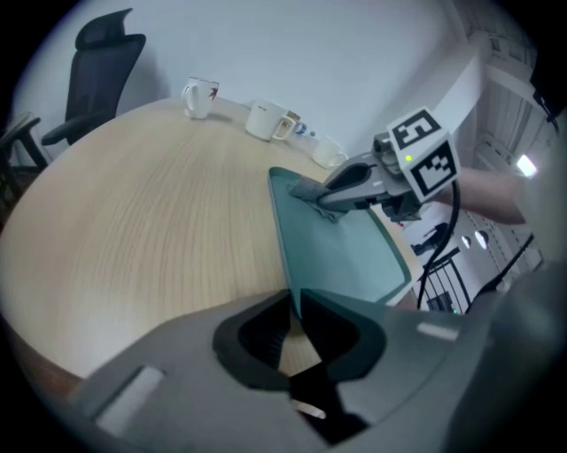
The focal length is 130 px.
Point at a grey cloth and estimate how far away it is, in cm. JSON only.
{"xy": [306, 189], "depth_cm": 20.0}
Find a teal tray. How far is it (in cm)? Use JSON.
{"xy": [351, 257], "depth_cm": 19.3}
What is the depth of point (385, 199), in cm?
15.0
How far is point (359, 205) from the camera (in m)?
0.18
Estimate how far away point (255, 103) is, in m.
0.26
